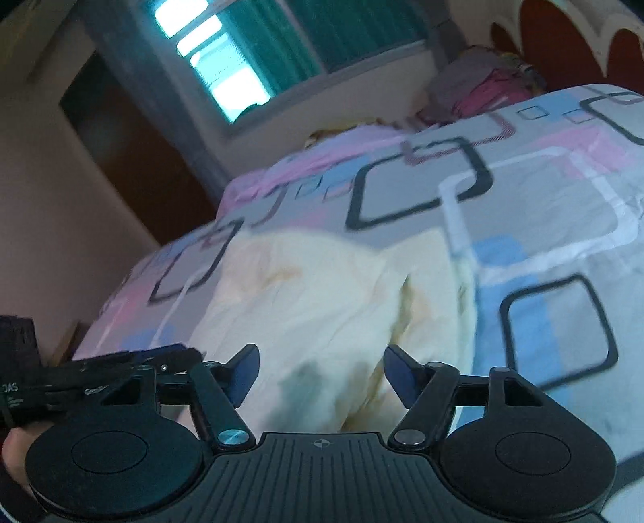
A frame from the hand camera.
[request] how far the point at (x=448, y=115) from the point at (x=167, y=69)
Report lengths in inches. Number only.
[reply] 73.7
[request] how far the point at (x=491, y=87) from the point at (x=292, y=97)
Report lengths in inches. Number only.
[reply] 48.5
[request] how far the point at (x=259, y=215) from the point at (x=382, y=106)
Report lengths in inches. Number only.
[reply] 56.5
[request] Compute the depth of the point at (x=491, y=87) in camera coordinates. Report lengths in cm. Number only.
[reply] 96.7
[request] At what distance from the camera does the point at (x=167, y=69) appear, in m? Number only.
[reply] 1.540
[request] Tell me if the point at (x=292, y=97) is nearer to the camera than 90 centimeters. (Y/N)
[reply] N
